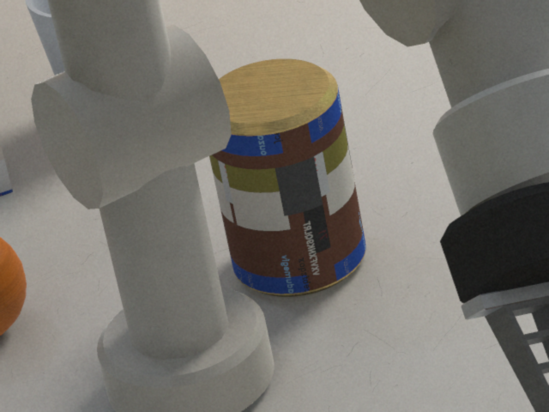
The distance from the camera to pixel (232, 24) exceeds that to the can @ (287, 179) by 32 cm.
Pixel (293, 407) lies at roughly 127 cm from the camera.
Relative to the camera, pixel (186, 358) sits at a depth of 126 cm.
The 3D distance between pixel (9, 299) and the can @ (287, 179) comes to 16 cm.
